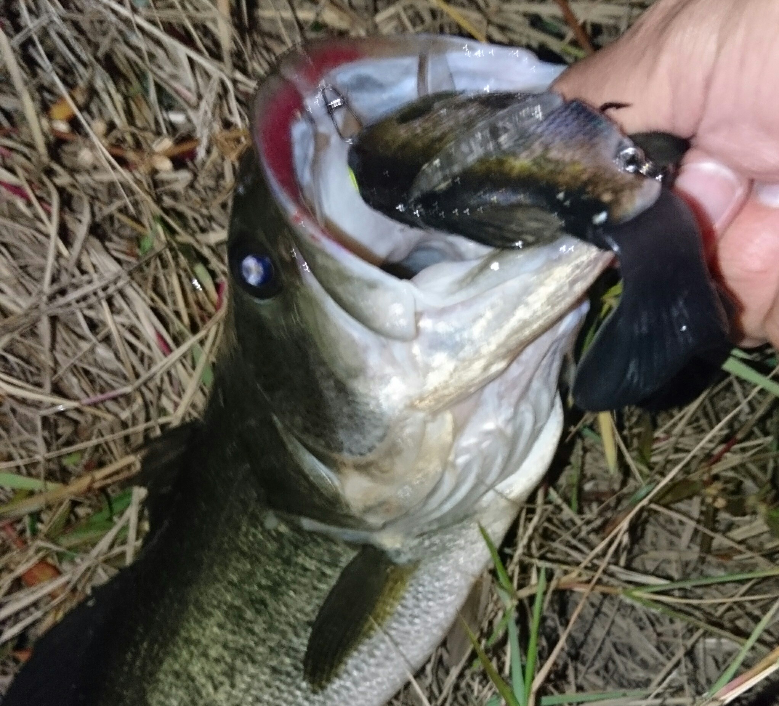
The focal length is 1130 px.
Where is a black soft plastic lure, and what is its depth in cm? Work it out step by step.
Location: (555, 198)
Edges: (411, 104), (726, 350)
Size in the image = sqrt((726 - 411)^2 + (350 - 104)^2) = 400 px
Real size: about 9.2 cm
Distance from the camera = focal length * real size / size in the image = 1130 * 9.2 / 400 = 26.0 cm
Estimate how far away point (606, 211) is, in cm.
24.7
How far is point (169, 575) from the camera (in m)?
0.369
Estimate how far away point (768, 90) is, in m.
0.274
